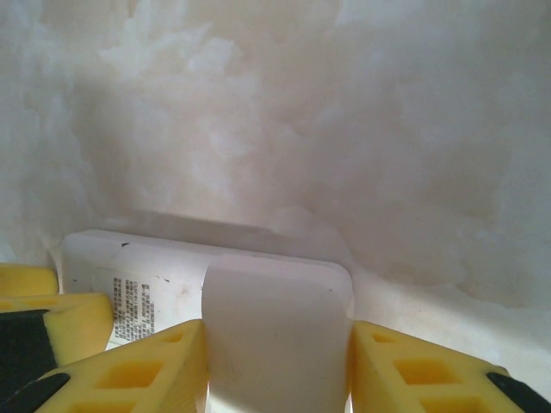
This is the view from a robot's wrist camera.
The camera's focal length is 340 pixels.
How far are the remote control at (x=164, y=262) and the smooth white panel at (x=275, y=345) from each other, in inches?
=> about 2.4 inches
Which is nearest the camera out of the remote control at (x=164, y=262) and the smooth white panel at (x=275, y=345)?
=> the smooth white panel
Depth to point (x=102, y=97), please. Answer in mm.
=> about 157 millimeters
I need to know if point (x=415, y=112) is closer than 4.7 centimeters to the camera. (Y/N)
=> N
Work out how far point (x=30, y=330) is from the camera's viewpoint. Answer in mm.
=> about 97 millimeters
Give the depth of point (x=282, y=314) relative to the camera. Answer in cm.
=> about 8.5 centimeters
